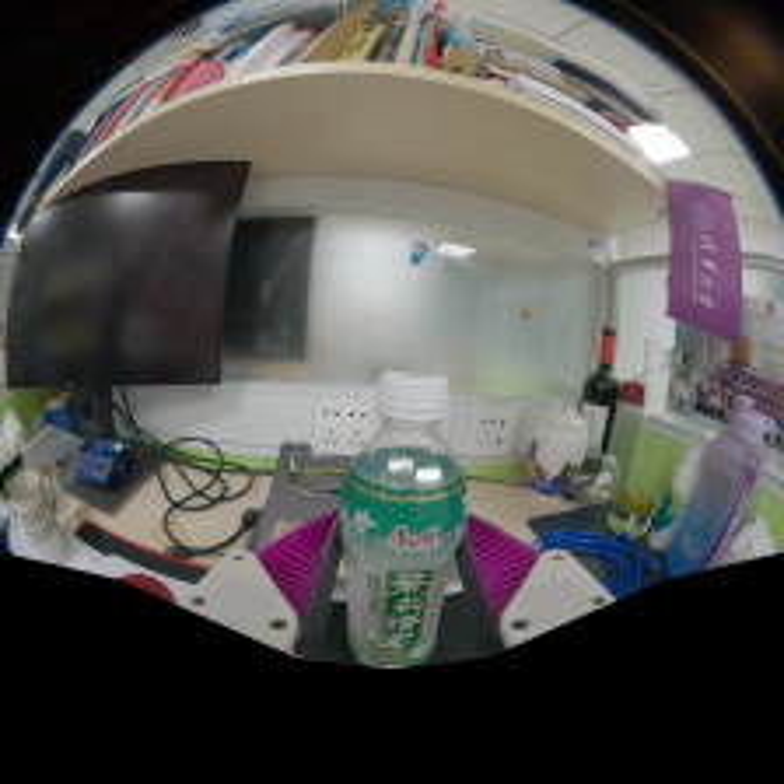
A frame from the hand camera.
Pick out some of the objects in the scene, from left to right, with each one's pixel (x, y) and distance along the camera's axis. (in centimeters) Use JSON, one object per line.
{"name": "black cable", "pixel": [215, 491], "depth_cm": 36.5}
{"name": "white teapot", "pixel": [558, 446], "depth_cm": 38.2}
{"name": "wine bottle", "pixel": [600, 390], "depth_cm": 41.9}
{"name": "clear bottle with red cap", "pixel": [631, 509], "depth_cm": 30.3}

